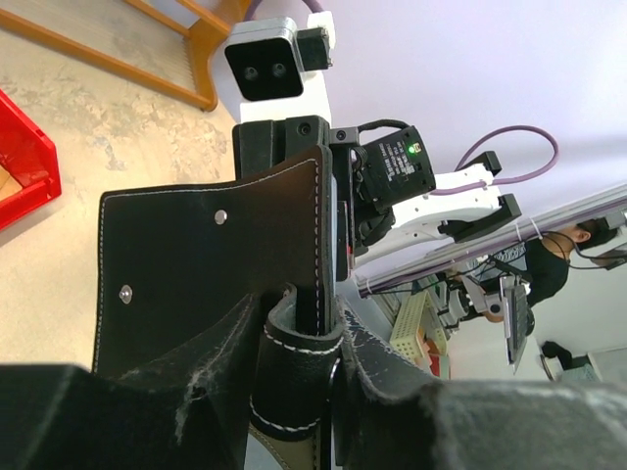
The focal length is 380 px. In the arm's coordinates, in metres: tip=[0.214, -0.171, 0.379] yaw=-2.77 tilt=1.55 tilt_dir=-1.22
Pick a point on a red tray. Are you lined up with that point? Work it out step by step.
Red tray: at (26, 152)
Spot straight below the gripper: (297, 302)
Gap right in the image ≈ -0.091 m
Gap up in the image ≈ 0.258 m
Image right, in the arm's axes = (cos(yaw), sin(yaw)) = (cos(-2.77), sin(-2.77)) = (-0.932, -0.363)
Image up, in the arm's axes = (-sin(yaw), cos(yaw)) = (0.363, -0.932)
Move = gap right × image right + gap up × image up = -0.091 × (-0.932, -0.363) + 0.258 × (0.363, -0.932) = (0.178, -0.207) m
Goal = tip + move = (0.214, -0.171) + (0.178, -0.207) = (0.392, -0.378) m
Length of the move = √(0.178² + (-0.207)²) = 0.273 m
Lined up (within 0.02 m)? 0.273 ≥ 0.02, so no
